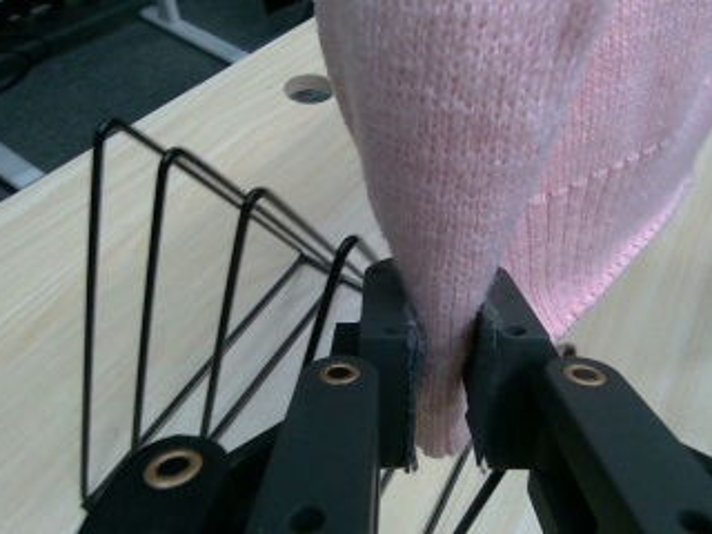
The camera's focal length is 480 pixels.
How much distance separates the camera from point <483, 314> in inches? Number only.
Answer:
3.3
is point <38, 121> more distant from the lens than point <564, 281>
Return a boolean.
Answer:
True
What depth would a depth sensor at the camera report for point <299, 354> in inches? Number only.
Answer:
12.0
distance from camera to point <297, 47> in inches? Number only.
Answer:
20.3
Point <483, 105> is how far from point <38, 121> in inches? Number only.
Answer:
69.8
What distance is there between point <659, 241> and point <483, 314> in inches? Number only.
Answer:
14.2
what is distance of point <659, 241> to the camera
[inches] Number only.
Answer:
14.5
